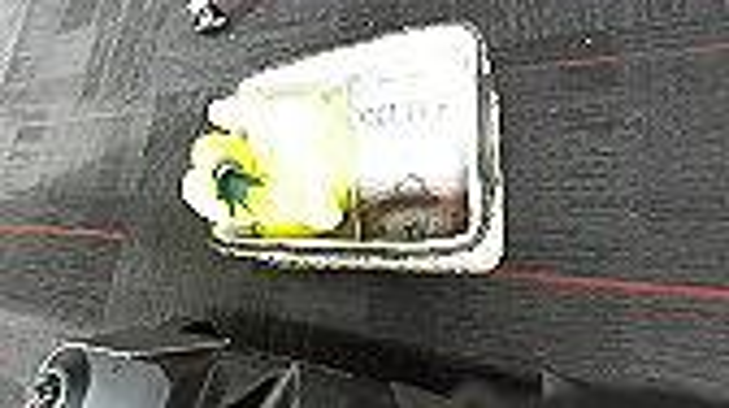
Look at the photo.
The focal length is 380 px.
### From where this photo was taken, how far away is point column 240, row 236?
about 57.5 cm

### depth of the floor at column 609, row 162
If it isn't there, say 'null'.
about 52.4 cm

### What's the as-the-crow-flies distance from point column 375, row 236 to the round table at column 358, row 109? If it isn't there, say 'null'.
null

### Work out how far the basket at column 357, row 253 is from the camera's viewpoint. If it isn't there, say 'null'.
about 46.5 cm

